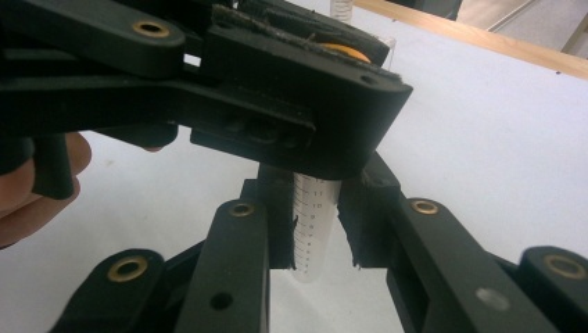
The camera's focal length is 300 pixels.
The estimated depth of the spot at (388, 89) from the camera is 5.0cm.
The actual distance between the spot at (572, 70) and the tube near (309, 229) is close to 43.0cm.
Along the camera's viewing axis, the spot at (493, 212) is 20.5cm out.
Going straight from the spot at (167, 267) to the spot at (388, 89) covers 6.0cm.
